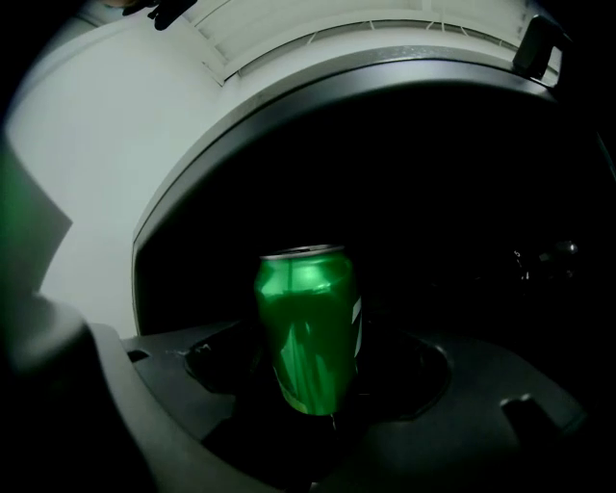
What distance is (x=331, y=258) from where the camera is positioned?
0.096 meters

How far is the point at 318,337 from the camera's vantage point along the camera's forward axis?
88 mm

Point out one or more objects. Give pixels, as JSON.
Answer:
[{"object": "green can", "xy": [308, 323]}]
